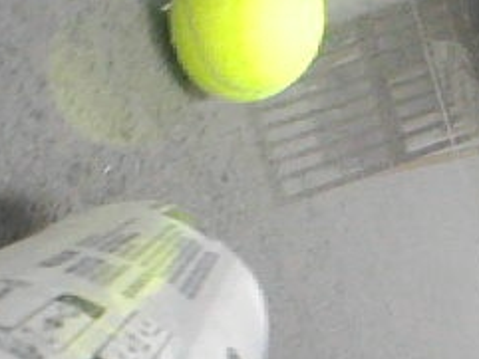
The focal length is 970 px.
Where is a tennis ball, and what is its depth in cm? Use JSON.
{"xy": [245, 14], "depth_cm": 39.0}
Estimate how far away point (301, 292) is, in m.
0.489
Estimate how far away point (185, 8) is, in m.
0.402
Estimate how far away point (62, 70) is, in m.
0.341
